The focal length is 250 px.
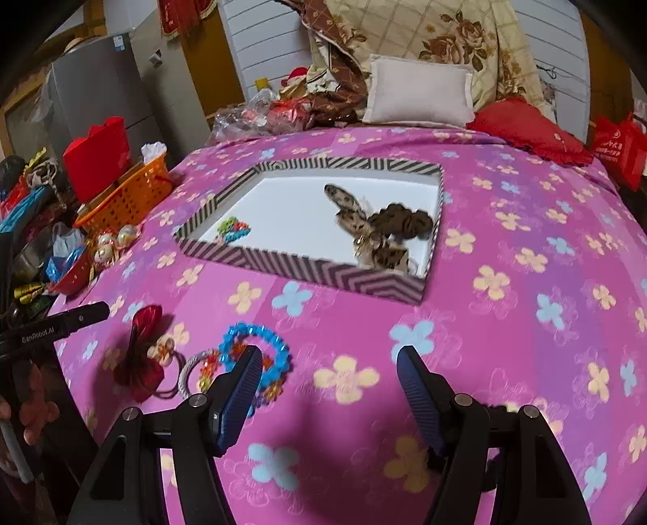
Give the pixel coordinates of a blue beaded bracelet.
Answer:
(282, 355)

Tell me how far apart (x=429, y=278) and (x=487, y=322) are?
0.225 feet

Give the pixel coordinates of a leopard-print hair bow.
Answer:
[380, 230]

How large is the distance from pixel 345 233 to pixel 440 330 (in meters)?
0.155

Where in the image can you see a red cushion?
(530, 129)

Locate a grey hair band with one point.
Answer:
(194, 372)

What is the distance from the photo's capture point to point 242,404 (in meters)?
0.083

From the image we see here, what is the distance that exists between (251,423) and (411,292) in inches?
6.34

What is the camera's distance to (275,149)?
56.3 cm

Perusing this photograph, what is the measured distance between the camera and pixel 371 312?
208 mm

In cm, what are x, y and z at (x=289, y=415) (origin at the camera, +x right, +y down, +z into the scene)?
(-2.6, 9.3, 16.2)

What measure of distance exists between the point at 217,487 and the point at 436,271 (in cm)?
23.5

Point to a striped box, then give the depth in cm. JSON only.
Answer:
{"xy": [283, 267], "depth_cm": 23.9}

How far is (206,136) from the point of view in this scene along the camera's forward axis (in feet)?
4.190

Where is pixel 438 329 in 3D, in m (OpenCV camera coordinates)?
(0.090, 0.034, 0.184)

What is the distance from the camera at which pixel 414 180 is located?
1.087 ft

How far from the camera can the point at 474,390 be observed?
0.145m

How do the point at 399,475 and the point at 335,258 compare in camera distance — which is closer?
the point at 399,475

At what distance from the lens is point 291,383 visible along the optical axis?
0.179 metres

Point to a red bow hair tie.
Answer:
(142,351)

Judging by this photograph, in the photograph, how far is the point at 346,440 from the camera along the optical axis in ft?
0.471

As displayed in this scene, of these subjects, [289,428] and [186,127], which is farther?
[186,127]

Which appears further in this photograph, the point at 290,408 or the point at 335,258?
the point at 335,258
